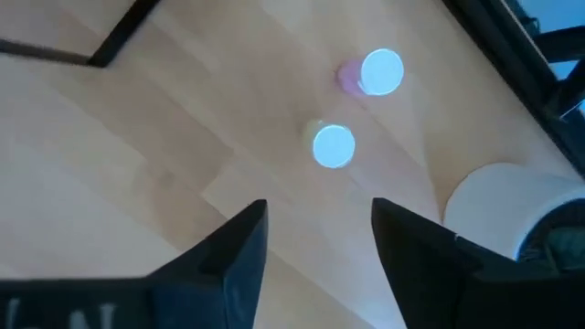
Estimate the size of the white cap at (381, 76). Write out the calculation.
Physical span ≈ 2.6 cm
Edge pixels: (379, 95), (385, 48)
Apparent span = √((385 − 379)² + (95 − 48)²) = 47 px
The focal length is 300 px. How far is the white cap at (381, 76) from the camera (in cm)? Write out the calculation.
Depth = focal length × physical span / apparent span = 300 × 2.6 / 47 = 16.6 cm
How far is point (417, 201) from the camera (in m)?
0.265
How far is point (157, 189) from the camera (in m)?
0.234
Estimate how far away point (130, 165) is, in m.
0.227
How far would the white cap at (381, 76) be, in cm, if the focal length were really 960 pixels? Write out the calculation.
Depth = focal length × physical span / apparent span = 960 × 2.6 / 47 = 53.1 cm
